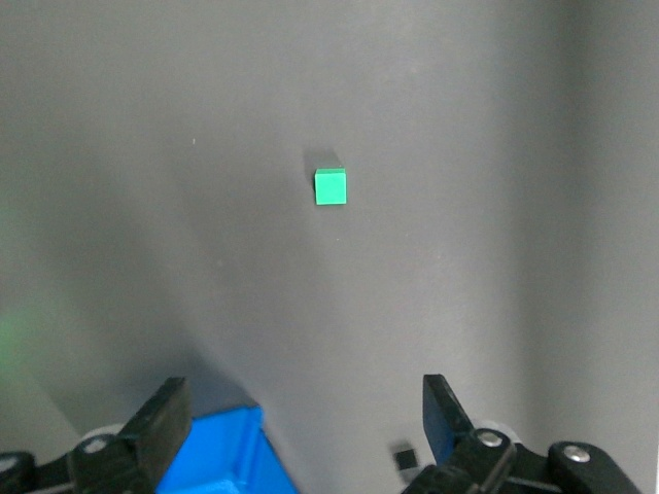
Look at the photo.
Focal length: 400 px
- Distance of the surface at <571, 376> from camera < 0.3 m?
- No.
- Is the camera more than 1 m away from the surface at <640, 96>?
- No.
- Has the surface at <161, 407> got more than 0.2 m of space between it and the camera?
- No.
- Give me the depth of the surface at <199, 97>.
- Around 0.459 m.
- What distance separates the surface at <640, 96> from the surface at <473, 169>?
- Around 0.200 m.
- At what distance from the camera does the surface at <91, 152> appear?
- Around 0.483 m.
- depth of the surface at <18, 132>
- Around 0.475 m.
